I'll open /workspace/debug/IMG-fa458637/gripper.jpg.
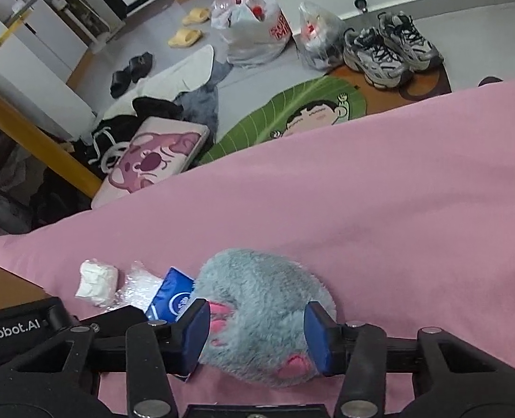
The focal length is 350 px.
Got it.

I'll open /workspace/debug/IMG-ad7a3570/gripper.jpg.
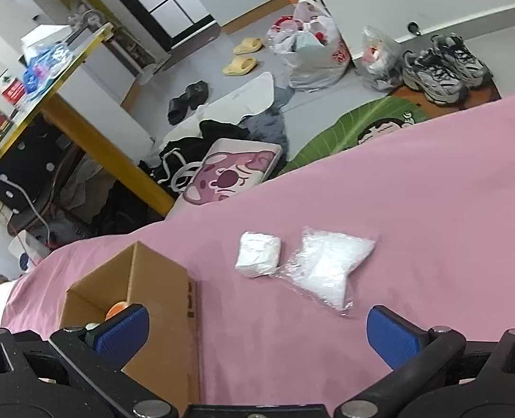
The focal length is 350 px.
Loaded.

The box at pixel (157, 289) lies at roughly 337 millimeters from the camera.
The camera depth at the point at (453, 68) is 886 millimeters.
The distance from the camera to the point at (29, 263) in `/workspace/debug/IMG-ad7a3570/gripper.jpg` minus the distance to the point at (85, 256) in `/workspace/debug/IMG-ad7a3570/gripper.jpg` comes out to 590 millimeters.
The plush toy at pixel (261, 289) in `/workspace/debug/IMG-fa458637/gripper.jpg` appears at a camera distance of 178 millimeters.
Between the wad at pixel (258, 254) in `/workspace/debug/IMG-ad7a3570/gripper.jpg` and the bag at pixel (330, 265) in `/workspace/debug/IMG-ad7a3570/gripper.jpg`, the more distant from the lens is the wad.
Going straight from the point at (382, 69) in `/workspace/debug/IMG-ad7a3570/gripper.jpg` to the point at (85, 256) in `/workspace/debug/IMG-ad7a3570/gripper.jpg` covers 1004 millimeters.
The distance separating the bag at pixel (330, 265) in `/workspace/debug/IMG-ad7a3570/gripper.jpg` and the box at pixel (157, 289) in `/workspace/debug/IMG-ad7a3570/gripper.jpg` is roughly 171 millimeters.
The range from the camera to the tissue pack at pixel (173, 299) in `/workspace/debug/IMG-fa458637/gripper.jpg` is 240 millimeters.
